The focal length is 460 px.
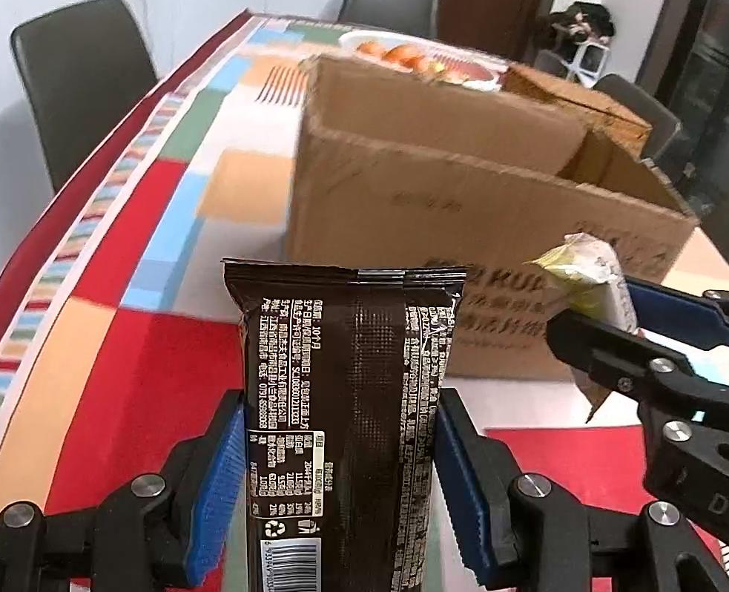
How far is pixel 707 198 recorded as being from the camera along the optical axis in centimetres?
142.8

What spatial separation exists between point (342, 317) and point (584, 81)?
7.722 feet

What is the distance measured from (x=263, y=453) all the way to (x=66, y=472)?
0.561 feet

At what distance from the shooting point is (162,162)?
16.42 inches

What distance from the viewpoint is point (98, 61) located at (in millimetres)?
692

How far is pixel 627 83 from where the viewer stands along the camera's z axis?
907 mm

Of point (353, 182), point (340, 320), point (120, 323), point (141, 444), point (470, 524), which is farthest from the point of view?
point (120, 323)

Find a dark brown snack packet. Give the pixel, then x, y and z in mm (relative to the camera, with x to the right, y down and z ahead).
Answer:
[342,432], at (-5, 33, 108)

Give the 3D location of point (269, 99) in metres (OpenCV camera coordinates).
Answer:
(-0.130, -0.273, 0.582)

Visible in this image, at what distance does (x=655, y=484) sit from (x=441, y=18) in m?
2.667

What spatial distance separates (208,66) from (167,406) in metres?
0.609

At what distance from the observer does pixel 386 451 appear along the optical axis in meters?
0.109

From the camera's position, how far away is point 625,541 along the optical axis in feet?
0.210

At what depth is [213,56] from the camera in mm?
693

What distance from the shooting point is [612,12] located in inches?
71.17

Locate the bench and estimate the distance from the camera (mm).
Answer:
[167,345], 271 mm

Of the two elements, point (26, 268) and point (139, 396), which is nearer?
point (139, 396)

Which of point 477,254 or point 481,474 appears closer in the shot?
point 481,474

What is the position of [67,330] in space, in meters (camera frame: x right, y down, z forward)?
(-0.196, 0.024, 0.256)
